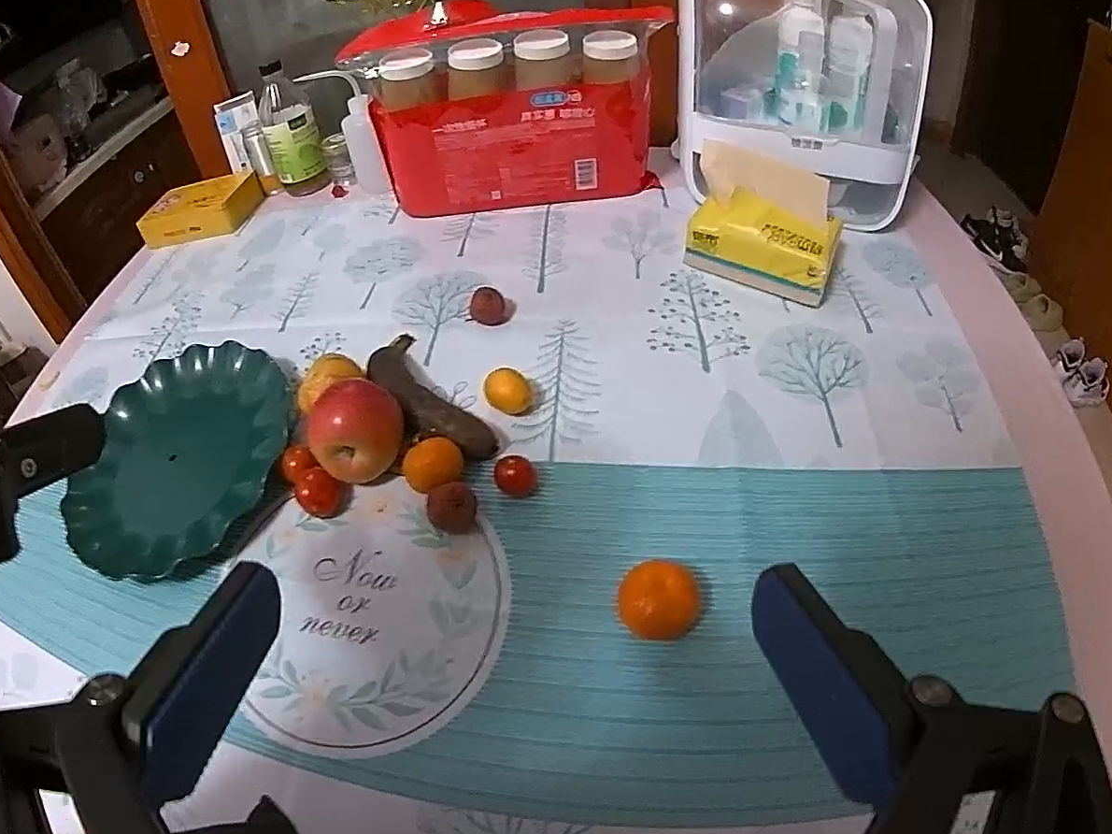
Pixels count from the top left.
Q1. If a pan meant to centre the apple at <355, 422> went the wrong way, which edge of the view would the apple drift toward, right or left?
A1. left

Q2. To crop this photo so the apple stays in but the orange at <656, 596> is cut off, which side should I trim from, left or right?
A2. right

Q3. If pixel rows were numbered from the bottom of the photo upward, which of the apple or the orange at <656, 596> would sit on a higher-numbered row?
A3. the apple

